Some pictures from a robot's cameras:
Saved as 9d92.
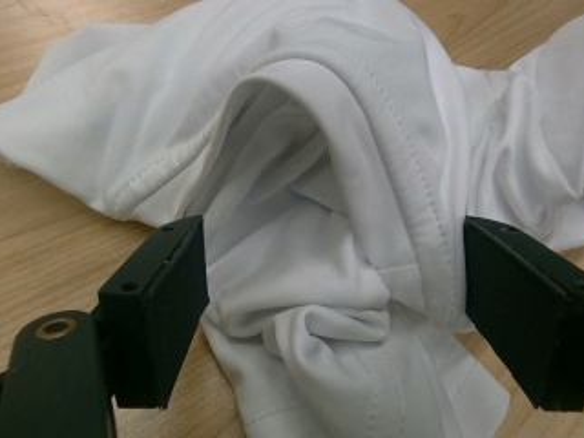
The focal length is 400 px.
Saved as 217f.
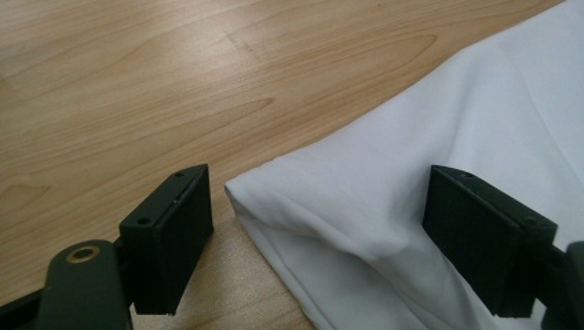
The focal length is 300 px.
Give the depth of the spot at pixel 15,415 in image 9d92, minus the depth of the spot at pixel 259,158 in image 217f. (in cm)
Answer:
-7.0cm.
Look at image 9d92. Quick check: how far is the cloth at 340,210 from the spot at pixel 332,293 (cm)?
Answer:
2.1cm.
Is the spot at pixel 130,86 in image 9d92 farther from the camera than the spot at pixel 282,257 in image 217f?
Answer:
Yes.
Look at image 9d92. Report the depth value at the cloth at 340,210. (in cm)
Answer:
9.8cm.
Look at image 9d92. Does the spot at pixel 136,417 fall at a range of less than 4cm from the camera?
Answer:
No.
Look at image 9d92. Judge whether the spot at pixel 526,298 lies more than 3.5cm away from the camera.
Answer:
Yes.
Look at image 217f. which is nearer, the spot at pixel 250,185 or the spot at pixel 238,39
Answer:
The spot at pixel 250,185.
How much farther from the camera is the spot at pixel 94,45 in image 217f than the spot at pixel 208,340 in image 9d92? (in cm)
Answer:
4.9cm.
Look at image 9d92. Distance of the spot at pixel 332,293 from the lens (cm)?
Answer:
8.9cm.
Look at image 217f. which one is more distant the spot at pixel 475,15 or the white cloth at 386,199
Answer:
The spot at pixel 475,15.
